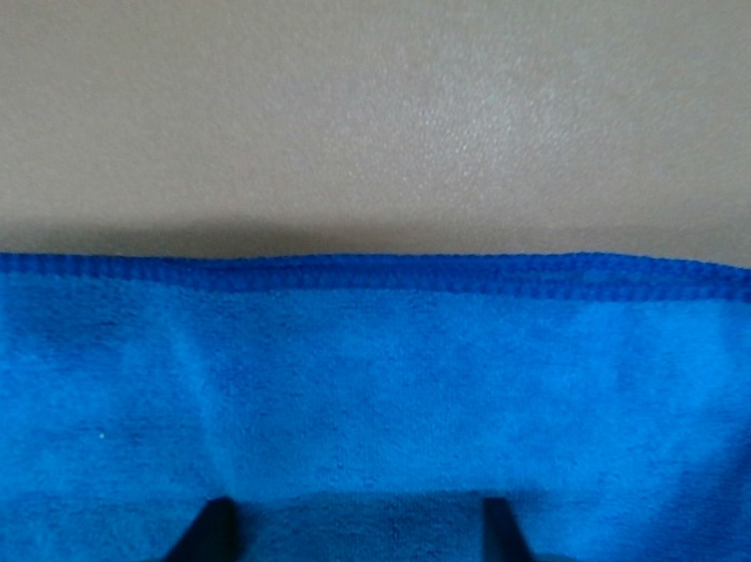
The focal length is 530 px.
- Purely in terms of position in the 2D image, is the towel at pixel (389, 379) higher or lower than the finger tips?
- Higher.
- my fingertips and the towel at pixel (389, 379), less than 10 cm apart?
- Yep.
